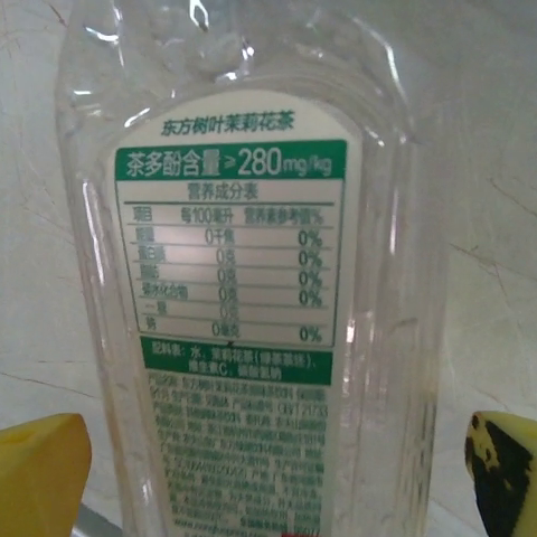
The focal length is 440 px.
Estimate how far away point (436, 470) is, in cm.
12.9
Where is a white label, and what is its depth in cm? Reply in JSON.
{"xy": [236, 192], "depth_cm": 5.2}
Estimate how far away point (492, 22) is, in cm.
9.0
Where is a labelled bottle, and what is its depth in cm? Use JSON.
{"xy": [309, 442], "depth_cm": 6.0}
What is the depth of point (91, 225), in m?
0.12
